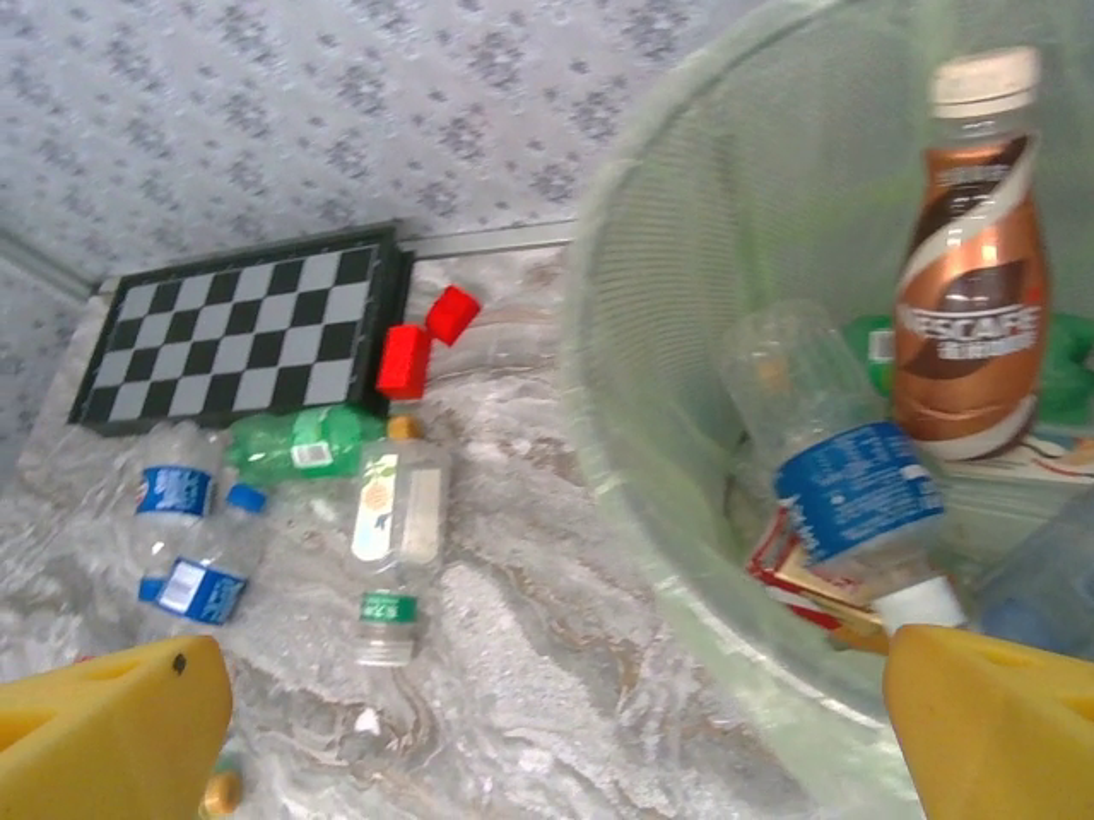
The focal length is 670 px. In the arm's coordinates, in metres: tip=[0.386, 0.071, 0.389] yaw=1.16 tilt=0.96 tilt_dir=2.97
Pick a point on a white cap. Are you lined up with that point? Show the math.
White cap: at (985, 84)
Spot straight below the gripper: (751, 729)
Offset right in the picture ≈ 0.129 m
Offset up in the picture ≈ 0.198 m
Picture right, in the arm's axes = (cos(yaw), sin(yaw)) = (cos(1.16), sin(1.16)) = (0.399, 0.917)
Picture up, in the arm's axes = (-sin(yaw), cos(yaw)) = (-0.917, 0.399)
Move = offset right · picture right + offset up · picture up = 0.129 · (0.399, 0.917) + 0.198 · (-0.917, 0.399) = (-0.130, 0.197) m
Target = tip + move = (0.386, 0.071) + (-0.130, 0.197) = (0.256, 0.268) m
Distance to move = √((-0.130)² + 0.197²) = 0.236 m
Lined up (within 0.02 m)? 0.236 ≥ 0.02, so no
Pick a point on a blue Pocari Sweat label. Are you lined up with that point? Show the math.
Blue Pocari Sweat label: at (860, 486)
Spot straight below the gripper: (751, 729)
Offset right in the picture ≈ 0.070 m
Offset up in the picture ≈ 0.088 m
Picture right, in the arm's axes = (cos(yaw), sin(yaw)) = (cos(1.16), sin(1.16)) = (0.399, 0.917)
Picture up, in the arm's axes = (-sin(yaw), cos(yaw)) = (-0.917, 0.399)
Move = offset right · picture right + offset up · picture up = 0.070 · (0.399, 0.917) + 0.088 · (-0.917, 0.399) = (-0.053, 0.099) m
Target = tip + move = (0.386, 0.071) + (-0.053, 0.099) = (0.333, 0.170) m
Distance to move = √((-0.053)² + 0.099²) = 0.112 m
Lined up (within 0.02 m)? 0.112 ≥ 0.02, so no
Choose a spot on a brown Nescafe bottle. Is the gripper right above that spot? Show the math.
Brown Nescafe bottle: at (970, 325)
Spot straight below the gripper: (751, 729)
Offset right in the picture ≈ 0.120 m
Offset up in the picture ≈ 0.138 m
Picture right, in the arm's axes = (cos(yaw), sin(yaw)) = (cos(1.16), sin(1.16)) = (0.399, 0.917)
Picture up, in the arm's axes = (-sin(yaw), cos(yaw)) = (-0.917, 0.399)
Move = offset right · picture right + offset up · picture up = 0.120 · (0.399, 0.917) + 0.138 · (-0.917, 0.399) = (-0.079, 0.165) m
Target = tip + move = (0.386, 0.071) + (-0.079, 0.165) = (0.307, 0.236) m
Distance to move = √((-0.079)² + 0.165²) = 0.183 m
Lined up (within 0.02 m)? 0.183 ≥ 0.02, so no
